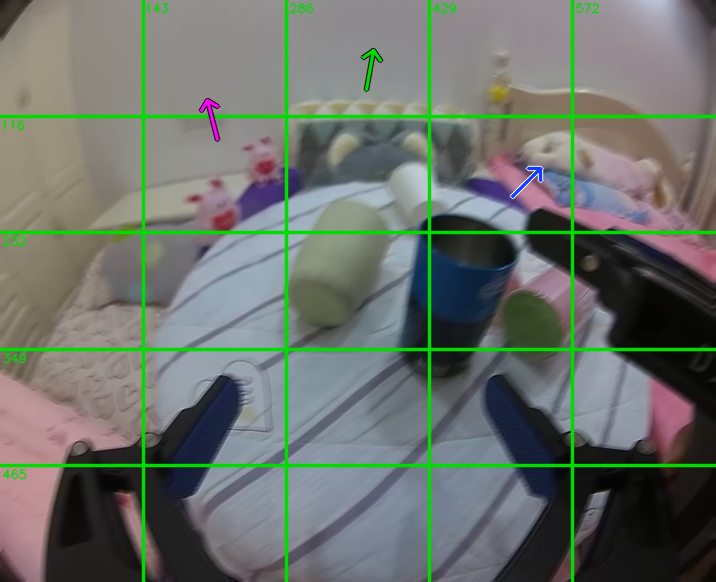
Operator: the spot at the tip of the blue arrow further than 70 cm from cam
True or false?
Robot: true
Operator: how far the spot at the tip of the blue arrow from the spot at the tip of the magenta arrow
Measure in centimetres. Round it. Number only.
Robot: 141
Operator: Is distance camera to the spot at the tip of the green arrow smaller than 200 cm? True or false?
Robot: true
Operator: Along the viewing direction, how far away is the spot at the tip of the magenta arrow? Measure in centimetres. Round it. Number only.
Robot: 96
